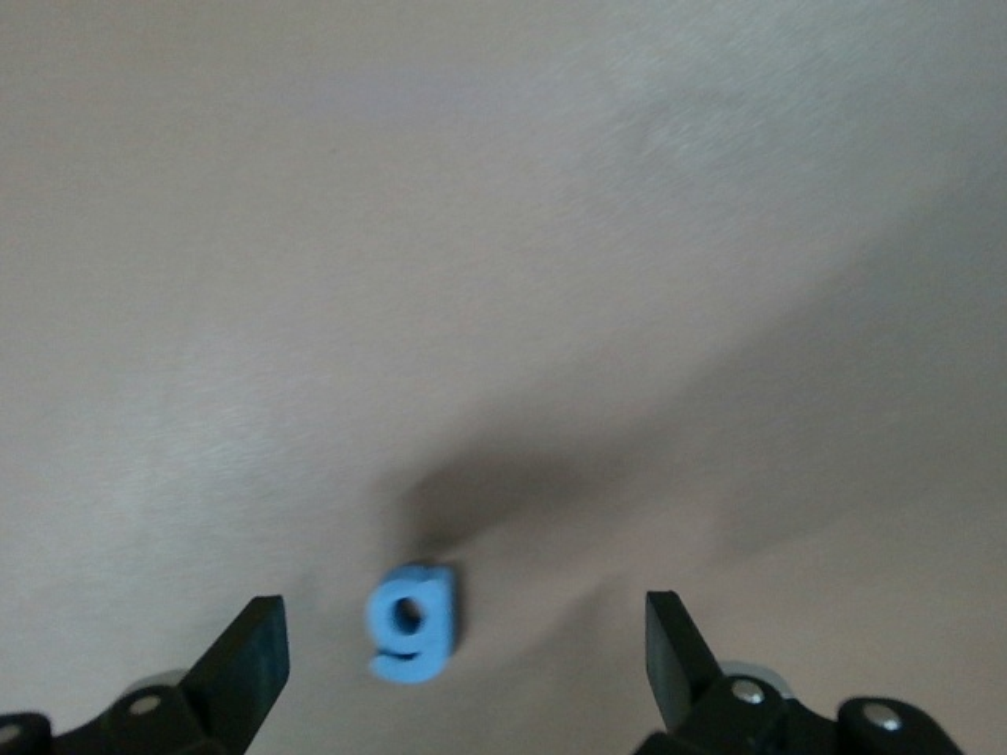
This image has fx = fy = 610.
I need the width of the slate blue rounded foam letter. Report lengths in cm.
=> 2.5 cm wide.
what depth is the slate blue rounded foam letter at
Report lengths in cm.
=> Roughly 18.4 cm from the viewpoint.
